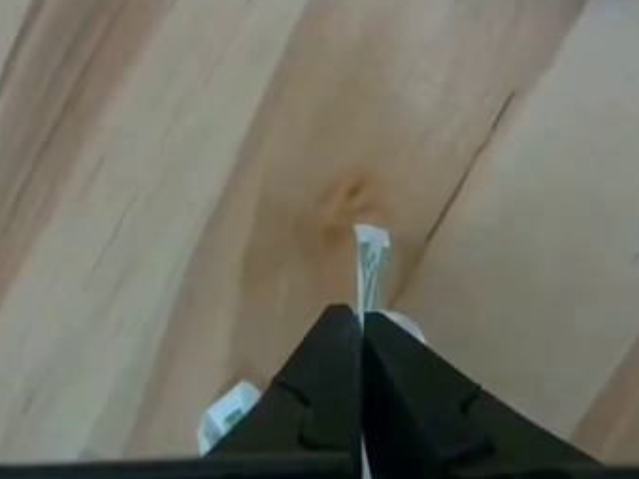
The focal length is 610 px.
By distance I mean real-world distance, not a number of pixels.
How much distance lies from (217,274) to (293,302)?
0.051ft

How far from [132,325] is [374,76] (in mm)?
67

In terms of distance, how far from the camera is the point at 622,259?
11.8 cm

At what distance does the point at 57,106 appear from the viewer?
11.1 centimetres

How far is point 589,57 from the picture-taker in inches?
4.30

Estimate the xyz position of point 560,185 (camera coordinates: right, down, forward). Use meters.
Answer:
(0.045, -0.010, 0.115)

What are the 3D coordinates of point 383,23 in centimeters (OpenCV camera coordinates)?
(1.1, -3.8, 10.8)

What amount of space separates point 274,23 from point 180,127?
1.00 inches

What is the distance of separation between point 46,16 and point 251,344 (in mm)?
72

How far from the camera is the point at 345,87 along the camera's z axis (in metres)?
0.111

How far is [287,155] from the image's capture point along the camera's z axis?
113 millimetres

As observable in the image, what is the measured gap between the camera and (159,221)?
0.381 ft

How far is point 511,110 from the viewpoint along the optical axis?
0.112 meters

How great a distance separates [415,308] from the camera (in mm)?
120

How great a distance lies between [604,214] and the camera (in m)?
0.116

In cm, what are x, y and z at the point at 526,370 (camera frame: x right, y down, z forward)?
(4.2, 2.6, 12.4)

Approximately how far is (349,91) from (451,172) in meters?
0.024
